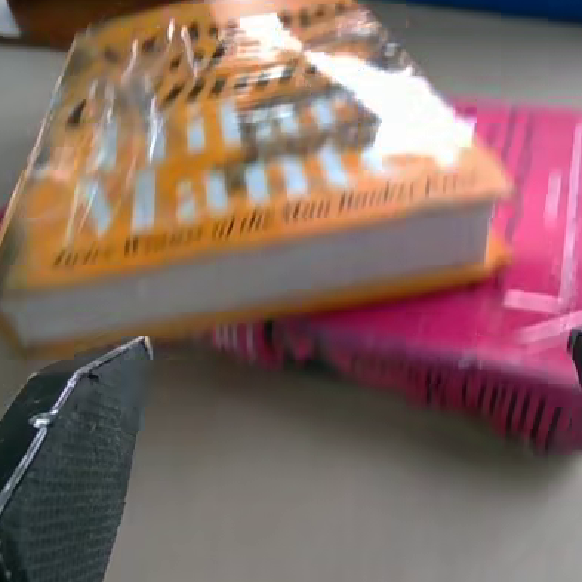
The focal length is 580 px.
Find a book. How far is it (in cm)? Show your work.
Position in the image: (246, 159)
Edges: (10, 200), (464, 119)
Size in pixels = sqrt((464 - 10)^2 + (200 - 119)^2) = 461 px
Physical size ≈ 13.9 cm
Depth = focal length * physical size / size in pixels = 580 * 13.9 / 461 = 17.5 cm
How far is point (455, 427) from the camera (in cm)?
15.5
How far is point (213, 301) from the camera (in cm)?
15.4
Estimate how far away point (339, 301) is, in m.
0.16
